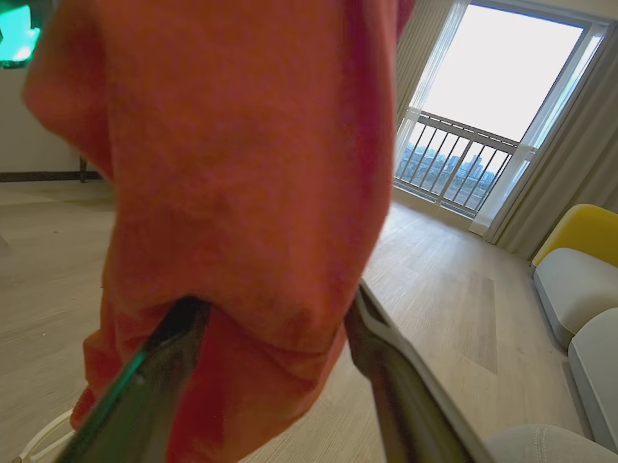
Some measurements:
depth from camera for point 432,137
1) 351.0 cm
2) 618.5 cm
1)
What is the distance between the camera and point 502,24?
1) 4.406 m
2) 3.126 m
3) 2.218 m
2)
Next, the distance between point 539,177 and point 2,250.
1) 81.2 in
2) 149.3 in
2)
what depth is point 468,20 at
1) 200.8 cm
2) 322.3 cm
2)
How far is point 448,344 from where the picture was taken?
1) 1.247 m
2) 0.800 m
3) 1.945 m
1)
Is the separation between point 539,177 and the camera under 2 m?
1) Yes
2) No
2)
